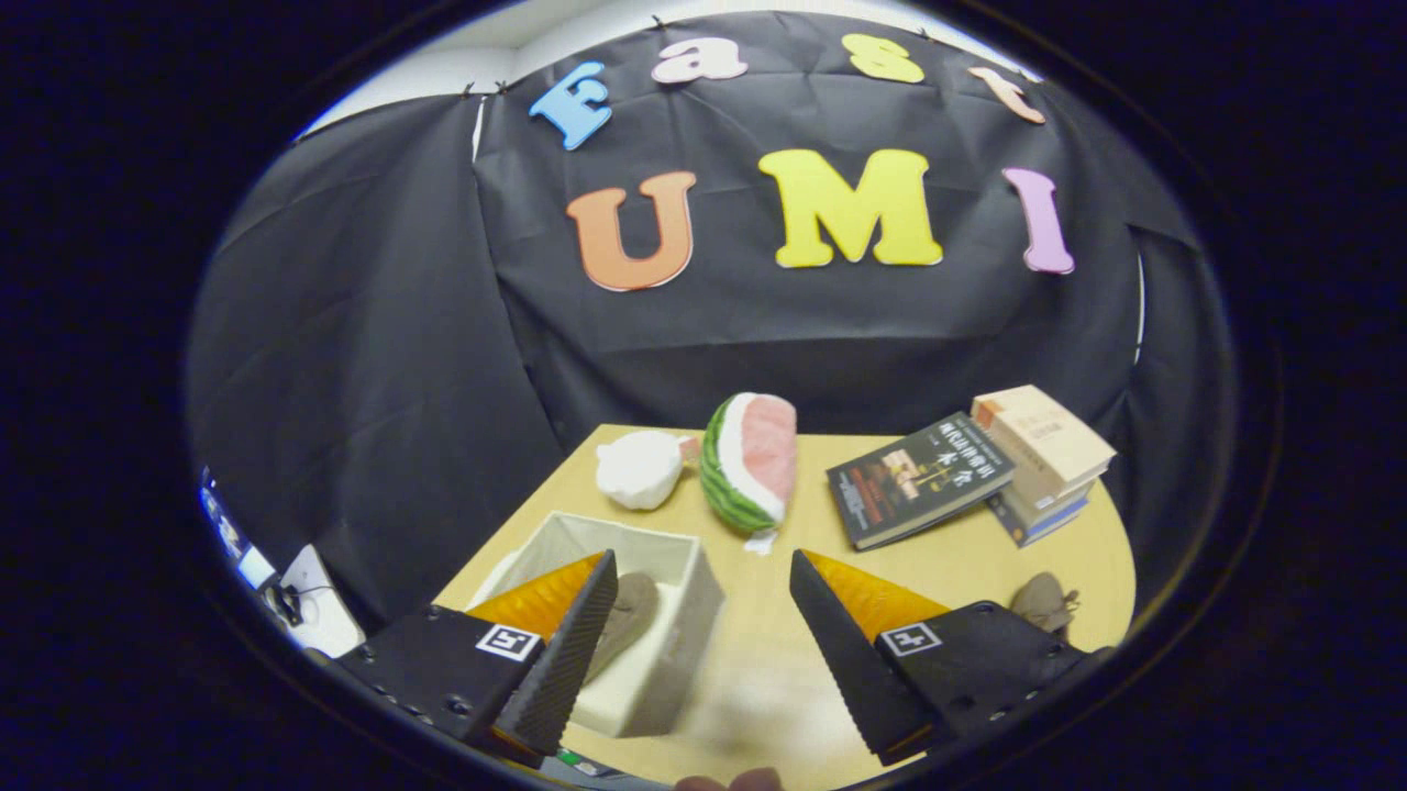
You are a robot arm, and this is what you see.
Q1. Quick one: in the image, is the dark book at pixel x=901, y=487 right of the brown fuzzy shoe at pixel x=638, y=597 or left of it?
A1. Right.

Q2. To get the brown fuzzy shoe to the watermelon-slice plush toy, which way does it have to go in the frame: down or up?
A2. Up.

Q3. Looking at the gripper camera image, is the watermelon-slice plush toy wider than 30 centimetres? Write 1 for yes and 0 for no.
A3. 0

Q4. As the camera sees it, how much left or right, up or down, and forward or back does the dark book at pixel x=901, y=487 need to travel to get to the watermelon-slice plush toy at pixel x=750, y=437? Measure in cm. A rough figure will do.
A4. Left 22 centimetres, up 8 centimetres and forward 7 centimetres.

